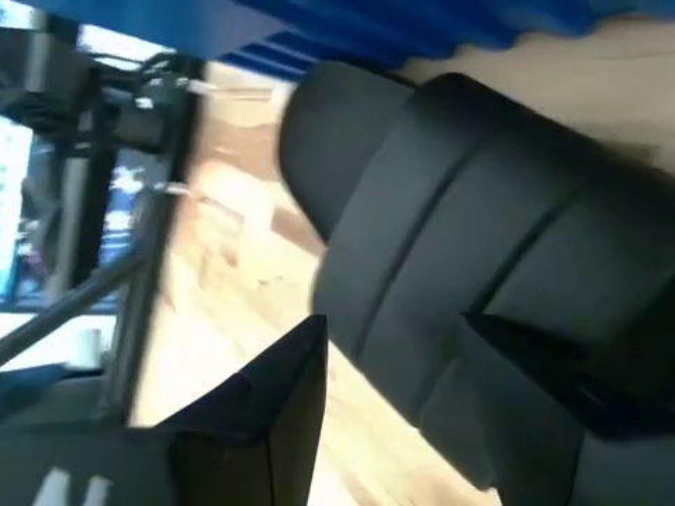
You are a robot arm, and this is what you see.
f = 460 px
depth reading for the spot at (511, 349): 8.4 cm
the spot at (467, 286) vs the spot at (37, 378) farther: the spot at (37, 378)
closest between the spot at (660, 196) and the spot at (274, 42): the spot at (660, 196)
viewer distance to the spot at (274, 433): 6.2 cm
